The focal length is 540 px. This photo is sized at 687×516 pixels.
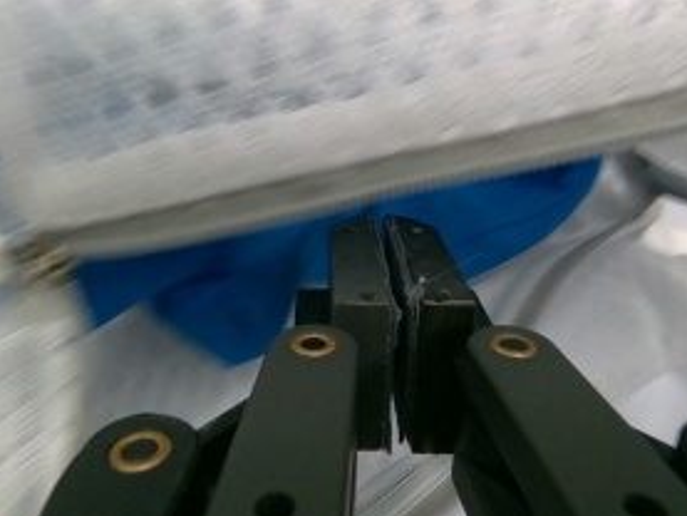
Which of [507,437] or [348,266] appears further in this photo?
[348,266]

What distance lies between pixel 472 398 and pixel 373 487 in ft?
0.24

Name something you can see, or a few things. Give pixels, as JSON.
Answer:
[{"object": "blue cloth", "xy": [259, 291]}]

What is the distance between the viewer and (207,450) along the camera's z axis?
2.39 inches

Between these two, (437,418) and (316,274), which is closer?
(437,418)

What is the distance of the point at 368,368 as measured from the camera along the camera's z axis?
80 millimetres

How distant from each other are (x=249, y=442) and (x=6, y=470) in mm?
70

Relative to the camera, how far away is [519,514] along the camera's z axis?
6.4cm

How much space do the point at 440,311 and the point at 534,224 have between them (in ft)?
0.28

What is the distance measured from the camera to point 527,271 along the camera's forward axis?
0.18 metres

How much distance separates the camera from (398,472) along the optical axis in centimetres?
13.5

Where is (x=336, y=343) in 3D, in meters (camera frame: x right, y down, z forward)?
(-0.001, 0.012, 0.074)

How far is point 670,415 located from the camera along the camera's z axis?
6.43 inches

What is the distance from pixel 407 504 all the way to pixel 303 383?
8.3 cm

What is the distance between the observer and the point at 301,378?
66 millimetres

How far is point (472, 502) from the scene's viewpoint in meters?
0.07

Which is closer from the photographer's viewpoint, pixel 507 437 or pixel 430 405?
pixel 507 437

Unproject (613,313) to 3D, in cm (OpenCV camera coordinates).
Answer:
(8.7, 1.8, 17.7)
